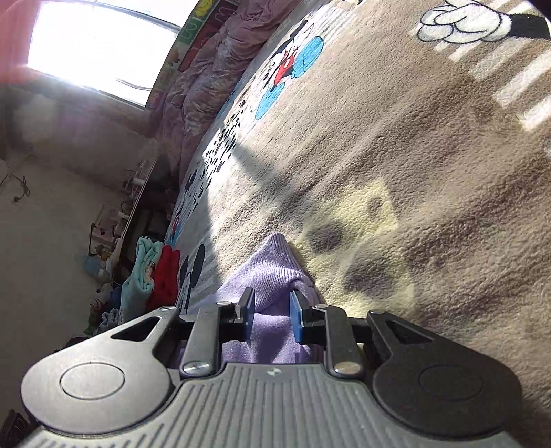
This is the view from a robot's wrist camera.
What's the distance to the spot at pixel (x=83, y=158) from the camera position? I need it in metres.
Approximately 1.732 m.
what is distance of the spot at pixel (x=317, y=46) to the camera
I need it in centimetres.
Close to 30.0 cm.
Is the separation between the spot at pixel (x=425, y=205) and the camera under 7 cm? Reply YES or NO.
NO
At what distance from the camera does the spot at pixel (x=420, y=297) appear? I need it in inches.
It's 3.5 in away.
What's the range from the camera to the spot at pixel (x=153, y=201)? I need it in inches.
I'd estimate 82.5 in.
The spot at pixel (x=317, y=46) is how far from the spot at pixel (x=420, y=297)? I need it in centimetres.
approx 36.6 cm
